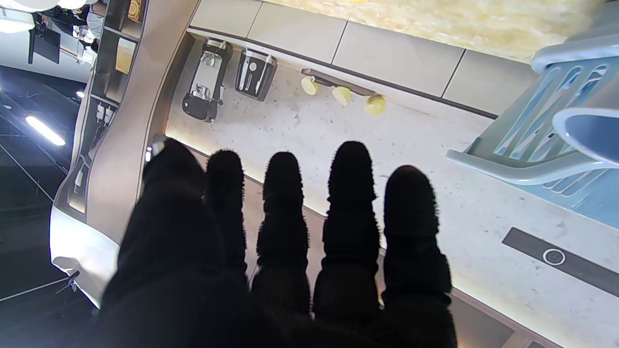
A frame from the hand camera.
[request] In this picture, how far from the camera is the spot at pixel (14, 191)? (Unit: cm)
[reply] Maybe 270.1 cm.
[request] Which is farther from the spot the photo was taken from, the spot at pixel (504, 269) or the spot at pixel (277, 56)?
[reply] Farther: the spot at pixel (277, 56)
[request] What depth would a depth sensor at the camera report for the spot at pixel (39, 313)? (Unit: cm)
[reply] 225.3 cm or so.
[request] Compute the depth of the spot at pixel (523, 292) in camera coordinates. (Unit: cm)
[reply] Depth: 51.2 cm.
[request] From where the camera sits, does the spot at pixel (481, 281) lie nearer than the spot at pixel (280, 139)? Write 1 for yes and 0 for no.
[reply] 1
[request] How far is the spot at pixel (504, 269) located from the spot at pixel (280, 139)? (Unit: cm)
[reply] That's roughly 54.0 cm.
